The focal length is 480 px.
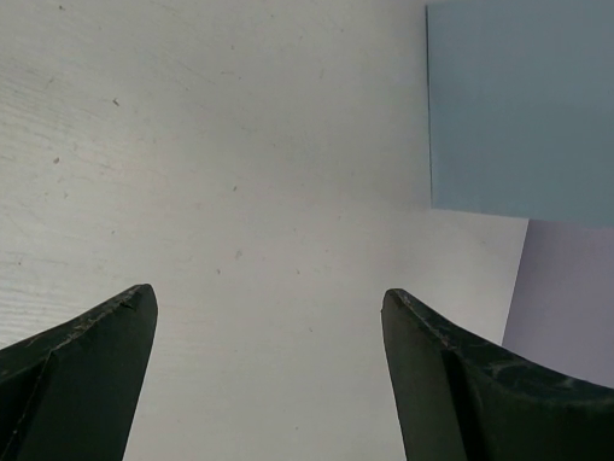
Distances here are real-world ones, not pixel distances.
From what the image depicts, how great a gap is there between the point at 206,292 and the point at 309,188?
0.386ft

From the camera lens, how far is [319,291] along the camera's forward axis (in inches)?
15.63

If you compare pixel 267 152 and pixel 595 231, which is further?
pixel 595 231

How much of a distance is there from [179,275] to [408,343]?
7.72 inches

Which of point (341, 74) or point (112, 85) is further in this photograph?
point (341, 74)

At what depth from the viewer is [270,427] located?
1.223 feet

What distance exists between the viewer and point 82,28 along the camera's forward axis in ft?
0.73

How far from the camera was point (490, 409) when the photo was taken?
7.2 cm

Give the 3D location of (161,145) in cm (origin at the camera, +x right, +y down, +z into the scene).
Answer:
(-8.2, -4.8, 26.4)

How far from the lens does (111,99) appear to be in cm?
23.9

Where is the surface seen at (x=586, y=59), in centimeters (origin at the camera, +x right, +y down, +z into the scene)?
(22.5, -13.7, 39.4)

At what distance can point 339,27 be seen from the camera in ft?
1.22

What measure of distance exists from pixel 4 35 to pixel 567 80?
0.41 m

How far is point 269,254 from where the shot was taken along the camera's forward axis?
344 millimetres

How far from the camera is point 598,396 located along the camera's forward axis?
6.4cm

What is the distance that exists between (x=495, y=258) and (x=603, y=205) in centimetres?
30.9

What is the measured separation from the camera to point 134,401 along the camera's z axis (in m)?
0.13

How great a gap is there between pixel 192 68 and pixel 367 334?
0.997 ft

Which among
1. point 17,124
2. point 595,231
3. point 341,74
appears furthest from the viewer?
point 595,231

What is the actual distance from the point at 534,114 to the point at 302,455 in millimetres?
368

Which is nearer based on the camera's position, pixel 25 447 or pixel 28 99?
pixel 25 447

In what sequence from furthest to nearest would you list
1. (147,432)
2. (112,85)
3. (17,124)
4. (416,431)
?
(147,432) → (112,85) → (17,124) → (416,431)

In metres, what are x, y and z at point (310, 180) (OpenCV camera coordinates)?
(0.003, -0.038, 0.369)
